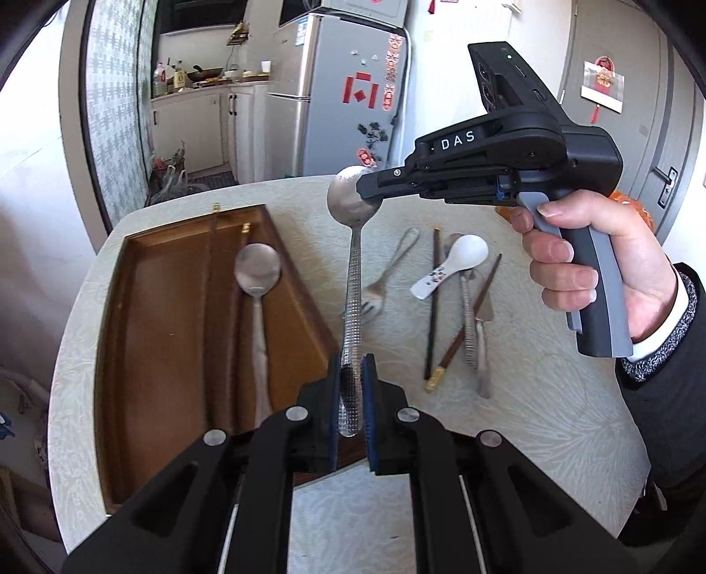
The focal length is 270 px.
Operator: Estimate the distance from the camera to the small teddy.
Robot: no small teddy in this image
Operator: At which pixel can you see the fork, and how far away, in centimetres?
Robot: (x=377, y=289), 25.4 centimeters
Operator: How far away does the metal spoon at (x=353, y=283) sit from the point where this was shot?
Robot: 17.2 centimeters
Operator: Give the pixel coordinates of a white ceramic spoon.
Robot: (x=455, y=265)
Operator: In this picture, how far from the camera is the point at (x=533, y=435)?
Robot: 15.7 centimeters
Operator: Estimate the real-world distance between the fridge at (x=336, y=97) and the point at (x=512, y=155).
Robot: 85.5 centimeters
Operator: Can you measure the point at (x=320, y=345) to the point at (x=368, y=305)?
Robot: 7.3 centimeters
